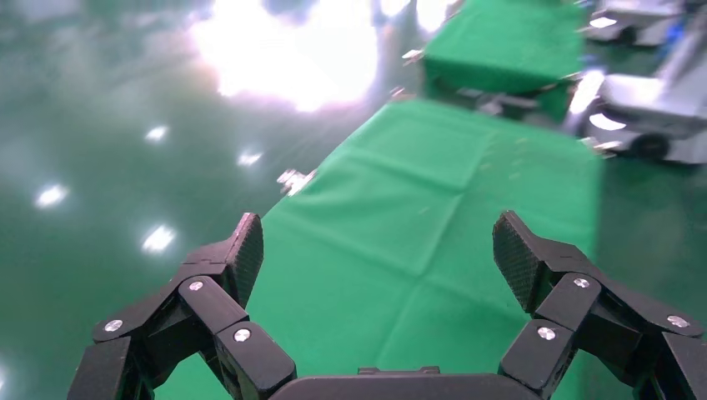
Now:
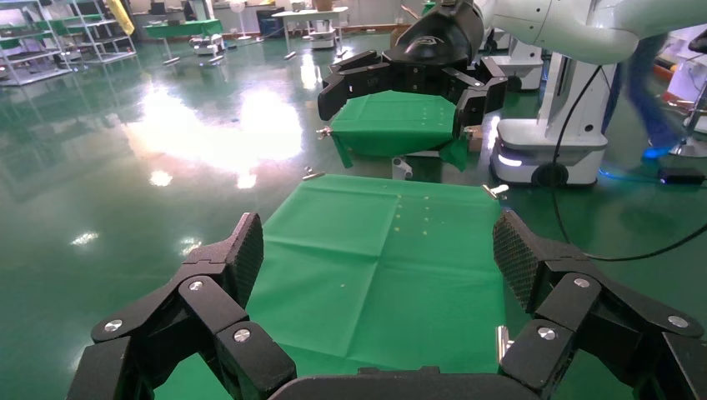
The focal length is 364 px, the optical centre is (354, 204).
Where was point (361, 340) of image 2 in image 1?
[438, 264]
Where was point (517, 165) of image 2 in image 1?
[614, 129]
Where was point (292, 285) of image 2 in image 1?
[373, 200]
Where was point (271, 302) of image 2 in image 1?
[352, 211]
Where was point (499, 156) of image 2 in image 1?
[593, 116]
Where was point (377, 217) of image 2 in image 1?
[465, 151]
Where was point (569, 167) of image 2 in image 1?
[679, 140]
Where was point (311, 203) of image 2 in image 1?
[398, 125]
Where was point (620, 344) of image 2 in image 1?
on the gripper
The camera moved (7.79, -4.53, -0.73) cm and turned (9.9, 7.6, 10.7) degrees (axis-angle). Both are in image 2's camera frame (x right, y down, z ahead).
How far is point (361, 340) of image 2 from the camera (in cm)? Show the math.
Match in image 1: (438, 264)
Lens distortion: small
Corrected for the turn = (438, 264) rotated by (-9.9, -7.6, -10.7) degrees = (407, 316)
Disparity in x = 407 - 361 = 46 px
Pixels from centre = 407 - 354 = 53 px
Depth = (focal length × move right - pixels from centre × move ahead) / disparity = (364 × 7.79 - 53 × (-0.73)) / 46 = (2835.56 - (-38.69)) / 46 = 2874.25 / 46 = 62.5 cm
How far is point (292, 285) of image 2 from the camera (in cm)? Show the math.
Match in image 1: (373, 200)
Lens distortion: small
Corrected for the turn = (373, 200) rotated by (-9.9, -7.6, -10.7) degrees = (330, 264)
Disparity in x = 330 - 292 = 38 px
Pixels from centre = 330 - 354 = -24 px
Depth = (focal length × move right - pixels from centre × move ahead) / disparity = (364 × 7.79 - (-24) × (-0.73)) / 38 = (2835.56 - 17.52) / 38 = 2818.04 / 38 = 74.2 cm
